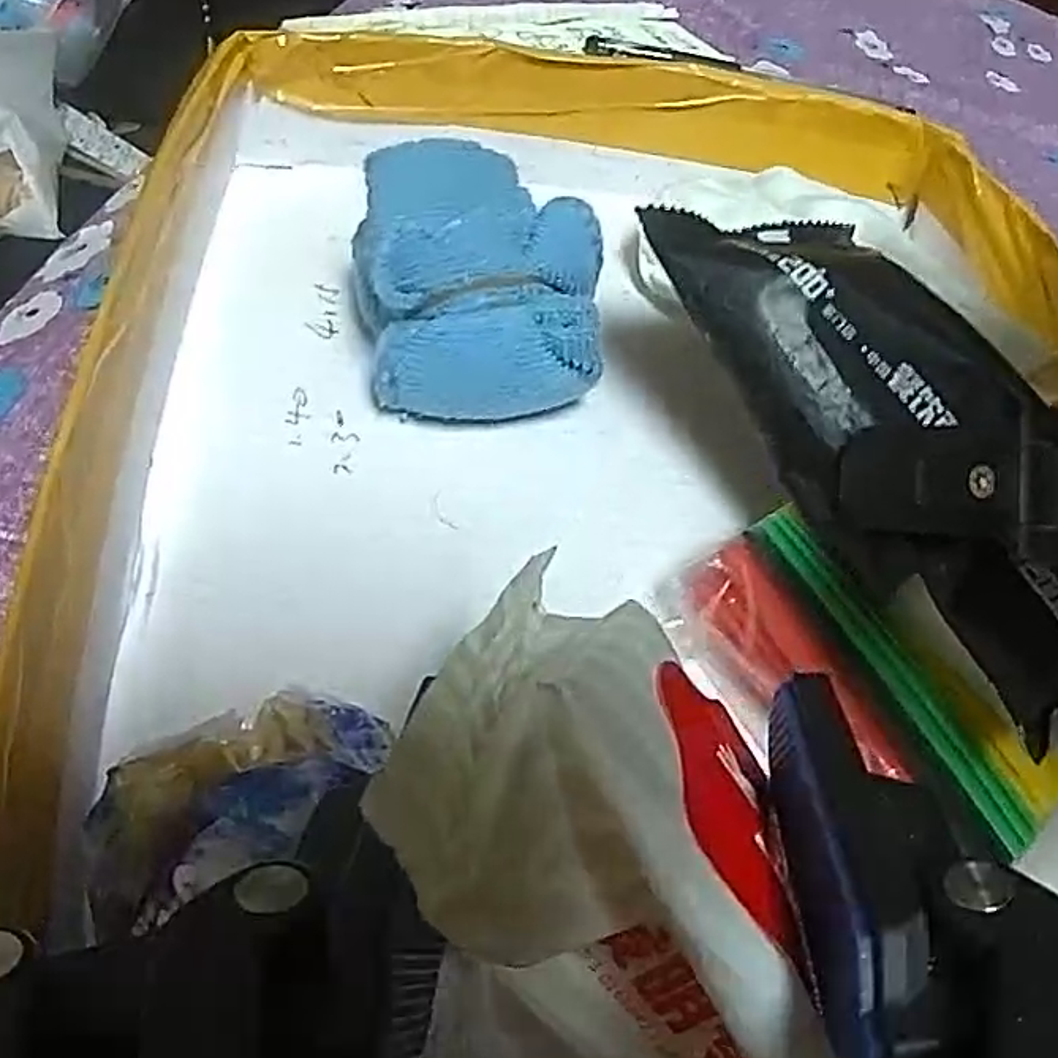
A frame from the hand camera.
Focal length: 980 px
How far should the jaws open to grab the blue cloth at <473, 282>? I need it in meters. Roughly 0.050 meters.
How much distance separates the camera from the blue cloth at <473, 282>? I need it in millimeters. Roughly 193 millimeters.
